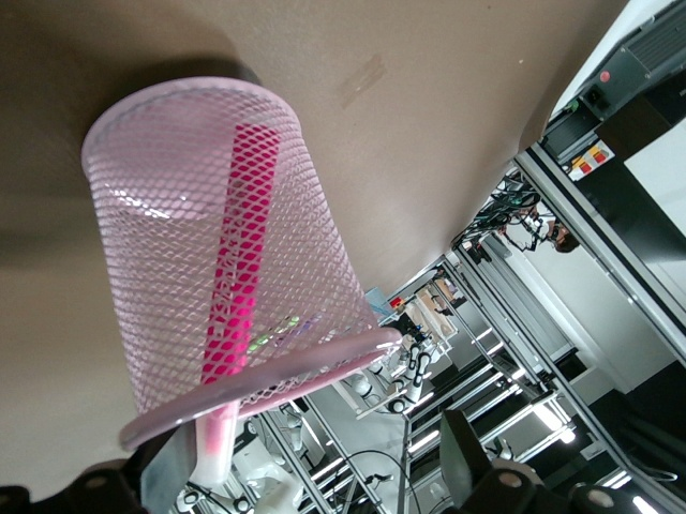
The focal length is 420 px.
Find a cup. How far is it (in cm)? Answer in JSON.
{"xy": [161, 203], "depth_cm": 13.0}
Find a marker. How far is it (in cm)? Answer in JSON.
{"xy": [241, 257], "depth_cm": 12.6}
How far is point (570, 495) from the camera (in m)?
0.102
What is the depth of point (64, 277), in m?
0.199
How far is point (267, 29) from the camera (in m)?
0.143
